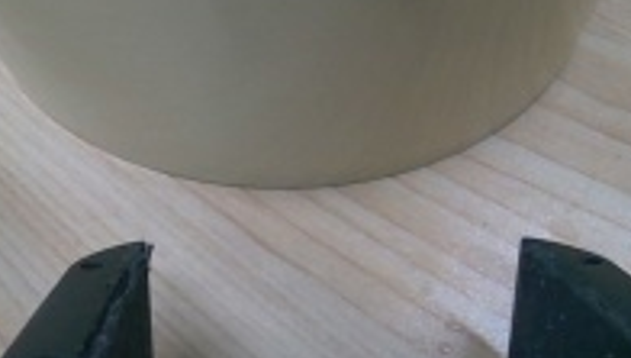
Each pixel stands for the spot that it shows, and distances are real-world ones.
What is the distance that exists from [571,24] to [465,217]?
39 mm

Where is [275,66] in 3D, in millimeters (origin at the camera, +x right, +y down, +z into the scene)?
(-6, -16, 102)

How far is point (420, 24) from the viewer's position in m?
0.100

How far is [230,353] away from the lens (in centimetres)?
10.8

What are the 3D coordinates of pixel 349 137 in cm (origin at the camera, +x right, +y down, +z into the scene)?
(0.5, -0.7, 11.7)

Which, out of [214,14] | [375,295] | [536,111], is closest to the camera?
[214,14]

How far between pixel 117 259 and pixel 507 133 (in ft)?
0.267

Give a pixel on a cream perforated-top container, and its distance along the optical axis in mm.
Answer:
[268, 1], 93 mm

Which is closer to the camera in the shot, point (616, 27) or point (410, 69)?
point (410, 69)

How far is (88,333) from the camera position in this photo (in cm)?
6.7

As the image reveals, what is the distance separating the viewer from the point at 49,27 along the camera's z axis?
107mm

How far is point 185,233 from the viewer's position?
0.396 feet

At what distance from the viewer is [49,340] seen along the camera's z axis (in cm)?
6.6

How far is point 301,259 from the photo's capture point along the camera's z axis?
0.118 metres

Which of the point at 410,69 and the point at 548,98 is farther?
the point at 548,98

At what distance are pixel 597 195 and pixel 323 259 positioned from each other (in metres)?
0.051

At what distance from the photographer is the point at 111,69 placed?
0.108 metres

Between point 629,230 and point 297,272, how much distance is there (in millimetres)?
58
